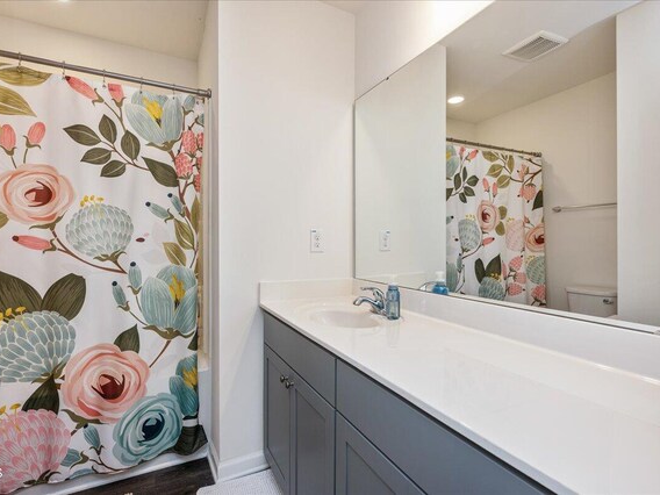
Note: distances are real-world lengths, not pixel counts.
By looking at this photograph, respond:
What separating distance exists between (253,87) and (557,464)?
183 cm

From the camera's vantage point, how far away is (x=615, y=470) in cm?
47

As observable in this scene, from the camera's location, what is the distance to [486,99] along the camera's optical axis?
1267 millimetres

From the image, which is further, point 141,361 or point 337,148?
point 337,148

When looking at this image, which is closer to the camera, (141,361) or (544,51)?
(544,51)

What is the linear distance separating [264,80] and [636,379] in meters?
1.86

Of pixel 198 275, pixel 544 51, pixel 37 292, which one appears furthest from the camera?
pixel 198 275

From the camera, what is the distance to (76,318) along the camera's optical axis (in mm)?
1542

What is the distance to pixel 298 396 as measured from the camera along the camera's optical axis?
51.4 inches

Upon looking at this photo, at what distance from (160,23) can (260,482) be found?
2.64 metres

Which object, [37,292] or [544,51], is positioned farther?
[37,292]

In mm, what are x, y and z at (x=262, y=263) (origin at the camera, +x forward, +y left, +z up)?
(1761, 352, -81)

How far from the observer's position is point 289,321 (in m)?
1.37

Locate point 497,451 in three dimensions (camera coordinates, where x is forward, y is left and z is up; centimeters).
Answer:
(53, -27, -32)

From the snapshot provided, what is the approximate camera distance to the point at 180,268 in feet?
5.64

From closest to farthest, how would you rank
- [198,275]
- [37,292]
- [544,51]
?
[544,51]
[37,292]
[198,275]

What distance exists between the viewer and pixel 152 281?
167 cm

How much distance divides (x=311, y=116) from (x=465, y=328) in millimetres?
1351

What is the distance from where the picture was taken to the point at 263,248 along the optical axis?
176 centimetres

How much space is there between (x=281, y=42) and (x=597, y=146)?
5.13ft

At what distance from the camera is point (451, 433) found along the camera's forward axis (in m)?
0.63

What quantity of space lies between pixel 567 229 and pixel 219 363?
1561mm

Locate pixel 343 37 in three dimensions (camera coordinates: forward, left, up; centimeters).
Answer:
(198, -8, 123)
